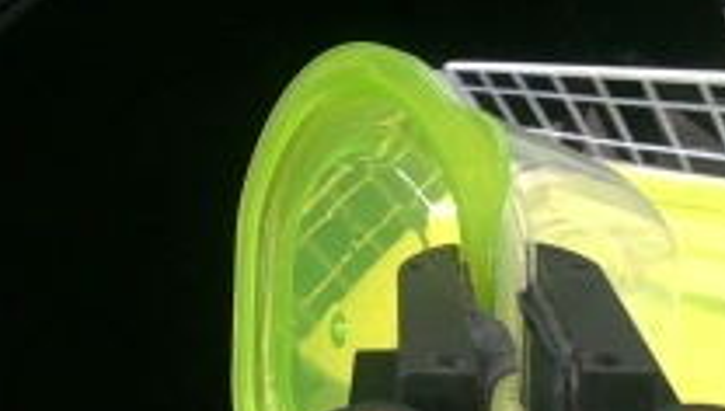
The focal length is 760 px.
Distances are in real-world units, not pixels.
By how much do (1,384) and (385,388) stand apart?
1223mm

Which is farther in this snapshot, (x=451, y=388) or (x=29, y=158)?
(x=29, y=158)

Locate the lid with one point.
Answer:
(343, 242)

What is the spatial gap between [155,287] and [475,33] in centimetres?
70.3

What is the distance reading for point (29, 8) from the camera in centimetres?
109.9

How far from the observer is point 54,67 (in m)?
1.14

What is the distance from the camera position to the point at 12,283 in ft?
3.79

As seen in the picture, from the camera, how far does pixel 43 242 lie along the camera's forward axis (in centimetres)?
116.8

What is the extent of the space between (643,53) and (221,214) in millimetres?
745

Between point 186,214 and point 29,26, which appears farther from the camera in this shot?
point 186,214

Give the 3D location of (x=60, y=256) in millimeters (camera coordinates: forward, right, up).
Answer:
(1184, -452, -79)

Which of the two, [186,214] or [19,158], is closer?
[19,158]

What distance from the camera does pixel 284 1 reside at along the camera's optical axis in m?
1.30

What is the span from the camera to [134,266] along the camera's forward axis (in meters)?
1.24

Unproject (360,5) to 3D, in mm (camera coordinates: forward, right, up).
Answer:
(1364, 1, 349)

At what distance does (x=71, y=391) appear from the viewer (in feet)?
3.99

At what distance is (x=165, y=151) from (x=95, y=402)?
1.372ft

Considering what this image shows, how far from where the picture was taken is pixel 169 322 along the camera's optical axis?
127.7 centimetres
